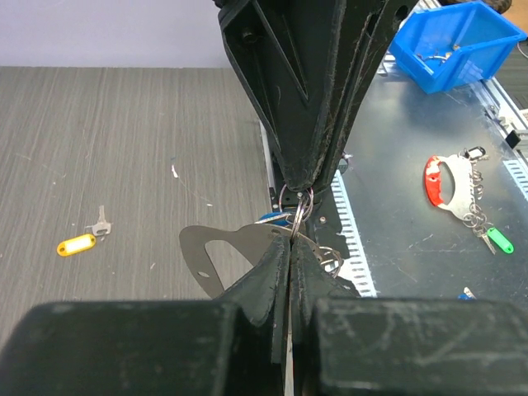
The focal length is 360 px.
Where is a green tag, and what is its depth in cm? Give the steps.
Position in the image: (494, 234)
Edge pixels: (489, 229), (512, 251)
Span in pixels = sqrt((512 - 489)^2 + (251 - 229)^2) = 32 px
True span: about 4.8 cm
Distance from the camera = focal length * true span / span in pixels = 360 * 4.8 / 32 = 54.0 cm
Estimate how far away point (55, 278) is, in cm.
46.3
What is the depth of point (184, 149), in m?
0.62
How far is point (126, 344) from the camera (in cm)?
3.2
